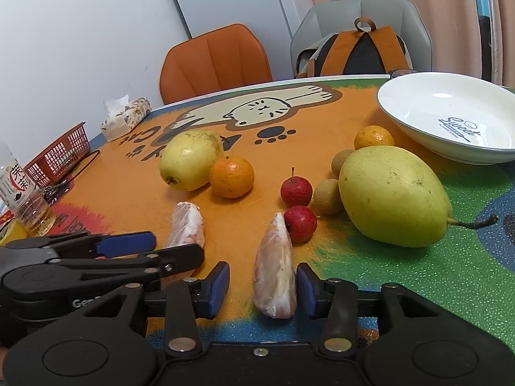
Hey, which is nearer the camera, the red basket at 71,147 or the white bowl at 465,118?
The white bowl.
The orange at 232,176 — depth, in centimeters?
23.6 cm.
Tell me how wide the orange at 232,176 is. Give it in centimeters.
4.2 cm.
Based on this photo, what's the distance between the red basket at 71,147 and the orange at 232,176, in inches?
24.9 in.
